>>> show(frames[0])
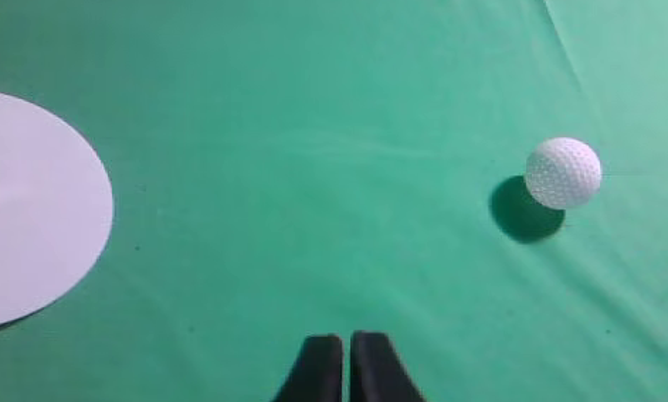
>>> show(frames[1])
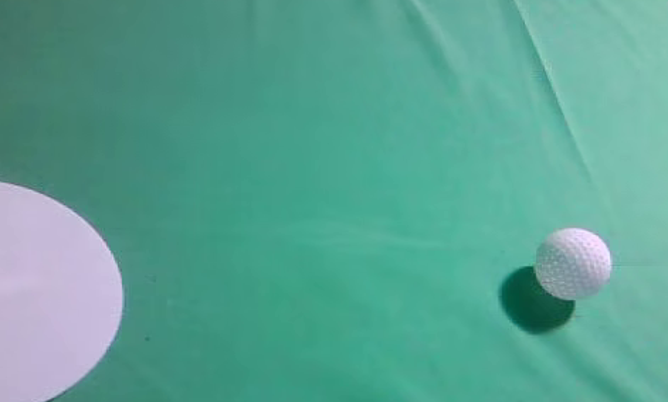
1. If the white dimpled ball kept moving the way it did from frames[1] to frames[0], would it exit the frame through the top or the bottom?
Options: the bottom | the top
the top
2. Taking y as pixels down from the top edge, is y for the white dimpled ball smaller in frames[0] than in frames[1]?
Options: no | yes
yes
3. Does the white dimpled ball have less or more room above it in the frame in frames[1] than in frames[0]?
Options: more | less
more
